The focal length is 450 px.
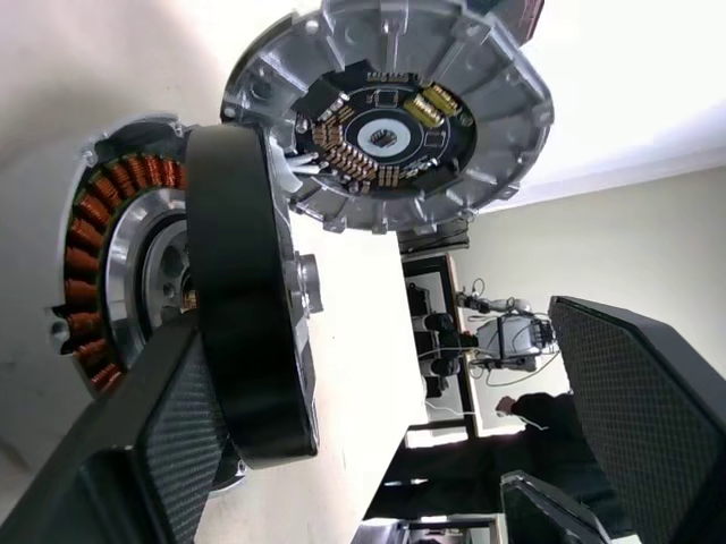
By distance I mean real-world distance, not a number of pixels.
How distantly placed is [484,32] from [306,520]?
0.21 m

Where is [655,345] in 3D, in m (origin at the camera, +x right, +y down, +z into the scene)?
(0.046, 0.011, 0.069)

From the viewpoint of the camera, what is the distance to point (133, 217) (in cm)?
9.3

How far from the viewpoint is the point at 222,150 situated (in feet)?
0.29

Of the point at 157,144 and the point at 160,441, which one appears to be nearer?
the point at 160,441

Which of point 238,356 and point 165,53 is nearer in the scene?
point 238,356

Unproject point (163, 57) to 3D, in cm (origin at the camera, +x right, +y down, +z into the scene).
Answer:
(-6.7, -7.4, 15.2)

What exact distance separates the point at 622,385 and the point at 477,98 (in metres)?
0.07

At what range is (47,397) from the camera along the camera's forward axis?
3.17 inches

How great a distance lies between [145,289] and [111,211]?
17mm

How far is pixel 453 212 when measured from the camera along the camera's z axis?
0.483 feet

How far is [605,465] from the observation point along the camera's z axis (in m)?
0.08

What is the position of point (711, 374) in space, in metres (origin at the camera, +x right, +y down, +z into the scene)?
(0.051, 0.015, 0.064)

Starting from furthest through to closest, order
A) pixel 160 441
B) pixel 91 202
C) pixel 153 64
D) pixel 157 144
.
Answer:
pixel 153 64 > pixel 157 144 > pixel 91 202 > pixel 160 441

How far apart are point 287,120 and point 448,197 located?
2.15 inches

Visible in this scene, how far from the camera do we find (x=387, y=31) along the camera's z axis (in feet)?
0.31

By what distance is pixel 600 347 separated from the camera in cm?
8.1

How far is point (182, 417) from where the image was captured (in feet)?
0.22

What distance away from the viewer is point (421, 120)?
12.0cm

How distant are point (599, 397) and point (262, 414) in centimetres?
6.1

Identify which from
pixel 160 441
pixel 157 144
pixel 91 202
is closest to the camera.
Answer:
pixel 160 441

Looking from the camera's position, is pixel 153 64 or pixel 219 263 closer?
pixel 219 263

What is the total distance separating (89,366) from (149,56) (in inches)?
4.36
